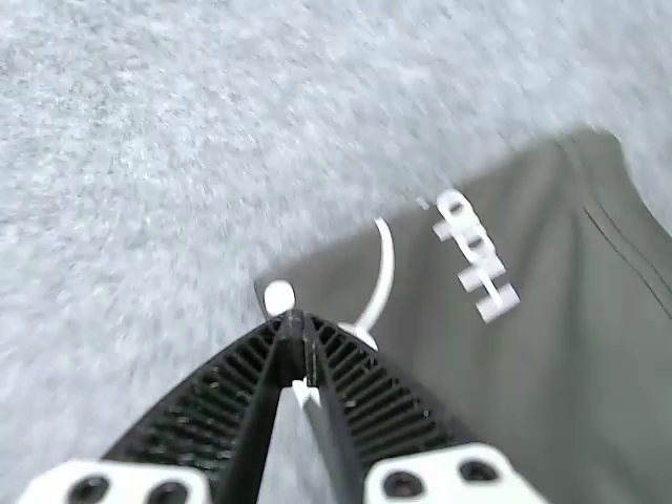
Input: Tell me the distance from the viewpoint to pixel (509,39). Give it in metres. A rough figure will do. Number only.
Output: 0.25
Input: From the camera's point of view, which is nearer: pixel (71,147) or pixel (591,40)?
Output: pixel (71,147)
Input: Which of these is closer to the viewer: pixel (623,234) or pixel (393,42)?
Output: pixel (623,234)
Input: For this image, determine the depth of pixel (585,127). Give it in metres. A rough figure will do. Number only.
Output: 0.23
